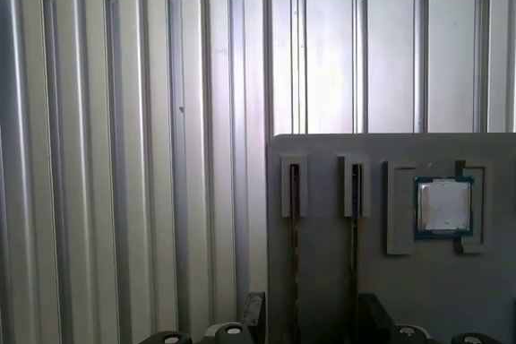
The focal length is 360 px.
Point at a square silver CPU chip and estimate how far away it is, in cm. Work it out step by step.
Position in the image: (442, 198)
Endpoints: (443, 178), (443, 236)
Apparent size = 236 − 178 = 58 px
Real size ≈ 3.6 cm
Distance = focal length × real size / apparent size = 360 × 3.6 / 58 = 22.3 cm
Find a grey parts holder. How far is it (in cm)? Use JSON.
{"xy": [454, 283], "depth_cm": 22.8}
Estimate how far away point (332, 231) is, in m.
0.225
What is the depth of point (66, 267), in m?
0.236
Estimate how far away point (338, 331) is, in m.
0.230
